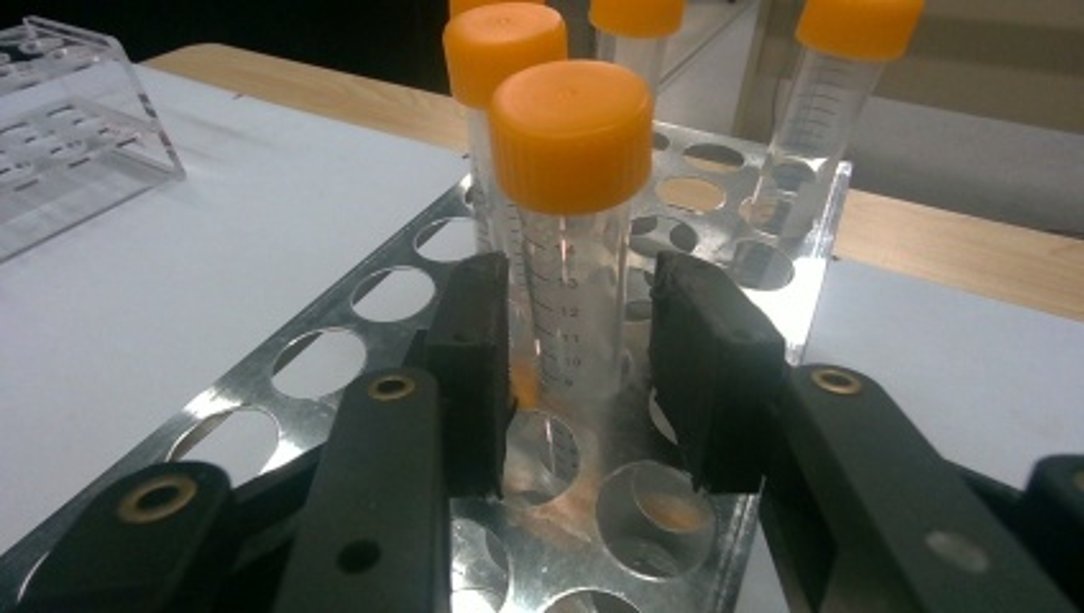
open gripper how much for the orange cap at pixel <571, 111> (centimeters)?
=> Probably around 2 cm.
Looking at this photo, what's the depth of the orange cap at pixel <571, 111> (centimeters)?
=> It's roughly 7 cm from the lens.
